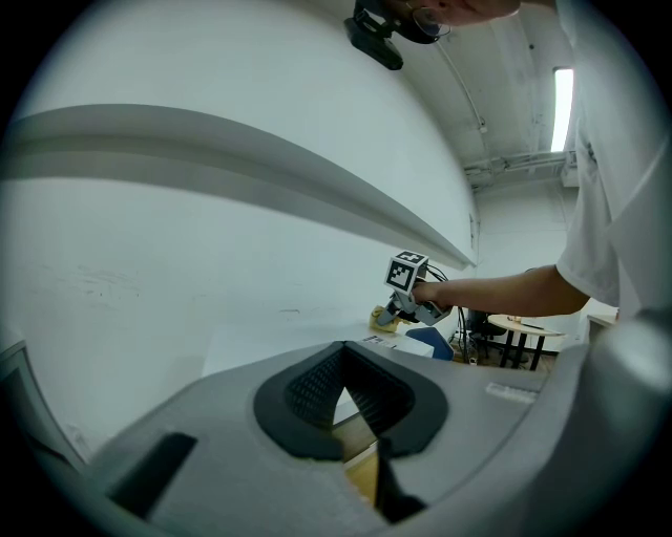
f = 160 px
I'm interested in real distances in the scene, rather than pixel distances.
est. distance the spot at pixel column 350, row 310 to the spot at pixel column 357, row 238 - 13 in
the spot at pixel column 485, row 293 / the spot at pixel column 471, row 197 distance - 116 in
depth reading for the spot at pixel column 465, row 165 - 73 in
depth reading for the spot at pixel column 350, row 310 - 28 in
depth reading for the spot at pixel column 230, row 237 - 17 in
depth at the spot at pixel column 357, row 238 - 29 in
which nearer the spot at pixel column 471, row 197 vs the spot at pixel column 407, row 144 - The spot at pixel column 407, row 144
